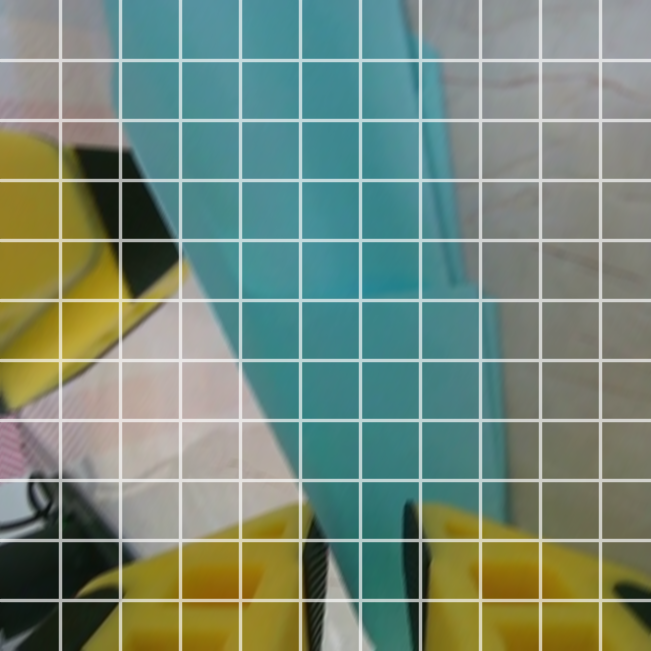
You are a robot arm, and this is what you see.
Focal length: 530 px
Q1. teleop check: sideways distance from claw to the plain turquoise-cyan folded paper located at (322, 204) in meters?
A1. 0.008 m to the left

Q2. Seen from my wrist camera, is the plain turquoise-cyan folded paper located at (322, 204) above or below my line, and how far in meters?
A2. 0.048 m up

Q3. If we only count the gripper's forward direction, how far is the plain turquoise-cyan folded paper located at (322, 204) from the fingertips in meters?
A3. ~0.035 m

